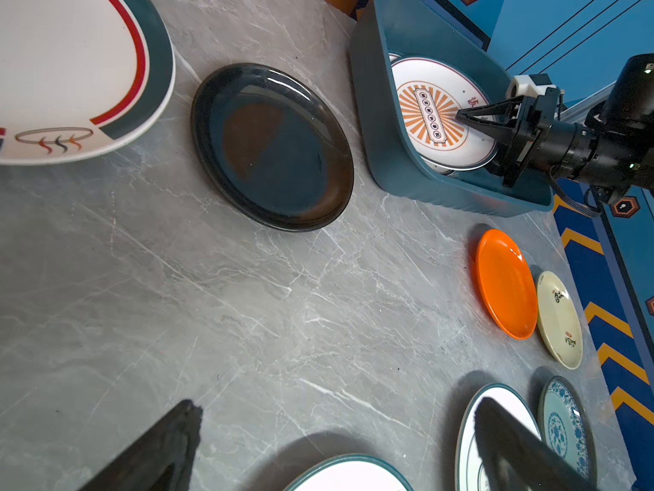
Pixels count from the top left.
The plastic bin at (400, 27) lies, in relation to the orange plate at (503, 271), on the left side of it in the image.
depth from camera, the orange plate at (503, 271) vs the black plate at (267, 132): farther
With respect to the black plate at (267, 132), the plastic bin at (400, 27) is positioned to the right in the frame.
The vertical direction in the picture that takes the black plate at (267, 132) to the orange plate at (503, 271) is down.
